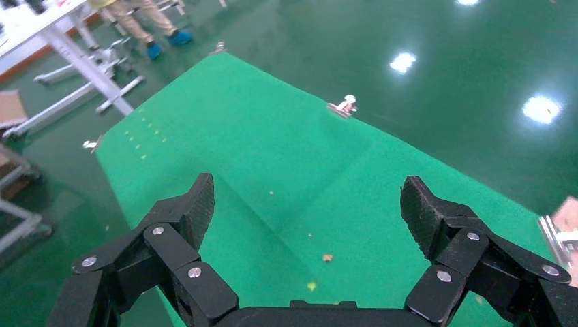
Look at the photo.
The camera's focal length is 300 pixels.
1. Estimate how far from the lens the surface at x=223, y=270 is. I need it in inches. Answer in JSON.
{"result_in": 22.5}
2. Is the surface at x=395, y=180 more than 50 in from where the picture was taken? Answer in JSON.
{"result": false}
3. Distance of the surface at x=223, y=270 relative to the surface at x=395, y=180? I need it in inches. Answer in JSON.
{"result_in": 14.6}
